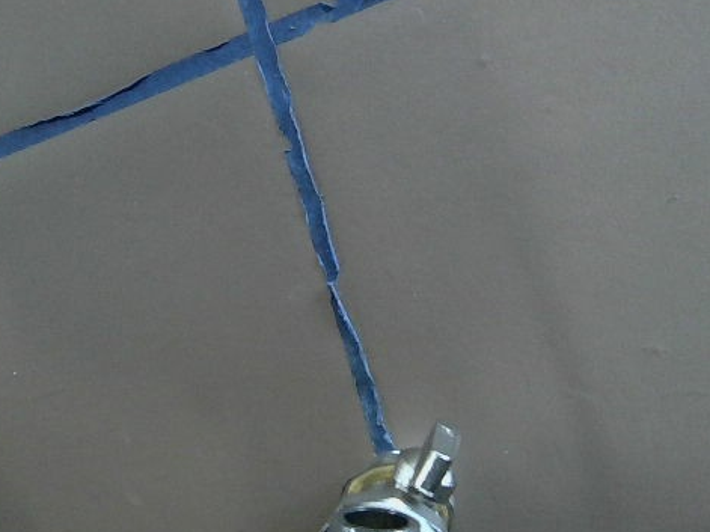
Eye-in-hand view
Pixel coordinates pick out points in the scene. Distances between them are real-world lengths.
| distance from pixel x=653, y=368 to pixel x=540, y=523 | 7.4cm. |
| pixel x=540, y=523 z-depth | 27.1cm. |
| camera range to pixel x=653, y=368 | 26.6cm. |
